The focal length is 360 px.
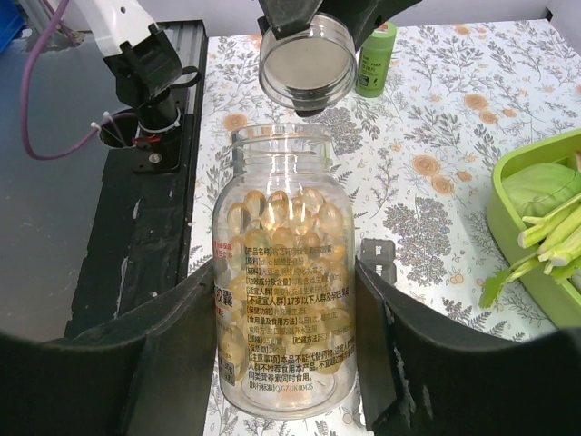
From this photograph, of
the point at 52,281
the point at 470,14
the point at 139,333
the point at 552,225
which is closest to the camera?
the point at 139,333

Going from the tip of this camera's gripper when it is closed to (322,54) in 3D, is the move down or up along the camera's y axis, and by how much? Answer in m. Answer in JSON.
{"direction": "up", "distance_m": 0.083}

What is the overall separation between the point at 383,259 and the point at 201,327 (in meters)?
0.330

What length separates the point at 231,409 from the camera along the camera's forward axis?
350 mm

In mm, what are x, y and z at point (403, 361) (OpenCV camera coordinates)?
(25, 31, 78)

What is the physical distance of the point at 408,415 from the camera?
2.99 inches

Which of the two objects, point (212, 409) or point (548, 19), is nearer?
point (212, 409)

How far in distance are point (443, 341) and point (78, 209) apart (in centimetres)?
53.1

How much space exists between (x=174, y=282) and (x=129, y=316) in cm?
35.7

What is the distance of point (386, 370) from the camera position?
0.092 m

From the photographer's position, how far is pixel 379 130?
1.837 ft

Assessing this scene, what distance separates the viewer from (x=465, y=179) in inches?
19.82

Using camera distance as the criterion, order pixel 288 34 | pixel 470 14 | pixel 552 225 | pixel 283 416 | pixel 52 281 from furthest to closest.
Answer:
1. pixel 470 14
2. pixel 52 281
3. pixel 552 225
4. pixel 288 34
5. pixel 283 416

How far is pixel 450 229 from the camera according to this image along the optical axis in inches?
18.06

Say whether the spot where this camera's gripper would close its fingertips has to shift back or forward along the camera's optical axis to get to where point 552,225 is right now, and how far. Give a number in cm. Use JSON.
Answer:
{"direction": "forward", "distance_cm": 19.3}

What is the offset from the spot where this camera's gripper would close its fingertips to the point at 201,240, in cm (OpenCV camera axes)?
(-11.2, 0.4, 30.5)

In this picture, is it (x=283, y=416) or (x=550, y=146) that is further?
(x=550, y=146)

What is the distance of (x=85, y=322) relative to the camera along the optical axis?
0.399 metres

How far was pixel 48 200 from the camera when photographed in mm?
496

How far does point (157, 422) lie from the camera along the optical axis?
7.6cm

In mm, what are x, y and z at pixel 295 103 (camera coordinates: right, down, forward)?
(2, -54, 162)

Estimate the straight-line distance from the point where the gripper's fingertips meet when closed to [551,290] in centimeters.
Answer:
33.8

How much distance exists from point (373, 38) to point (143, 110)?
35.1cm

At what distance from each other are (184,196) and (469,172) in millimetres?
407

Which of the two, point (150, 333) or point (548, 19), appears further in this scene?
point (548, 19)

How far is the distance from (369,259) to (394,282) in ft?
0.123

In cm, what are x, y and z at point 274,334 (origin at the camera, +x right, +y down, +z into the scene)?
(-0.5, 3.4, 10.7)
